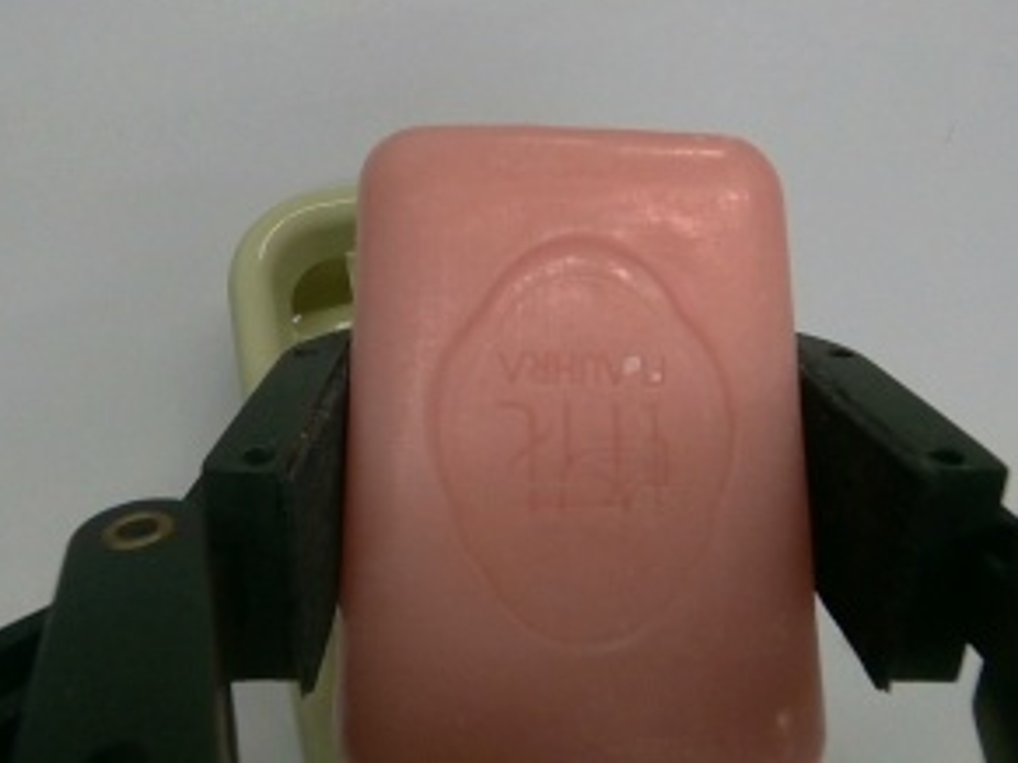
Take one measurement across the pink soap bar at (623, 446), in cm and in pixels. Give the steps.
Actual span ≈ 4.4 cm
Endpoints: (351, 446), (799, 446)
Apparent span = 799 − 351 = 448 px
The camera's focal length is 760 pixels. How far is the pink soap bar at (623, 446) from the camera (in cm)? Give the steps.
Depth = focal length × actual span / apparent span = 760 × 4.4 / 448 = 7.5 cm
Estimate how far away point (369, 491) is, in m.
0.073
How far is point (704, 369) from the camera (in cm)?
7.3
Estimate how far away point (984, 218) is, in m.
0.207
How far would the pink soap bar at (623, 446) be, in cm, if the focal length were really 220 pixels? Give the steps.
Depth = focal length × actual span / apparent span = 220 × 4.4 / 448 = 2.2 cm
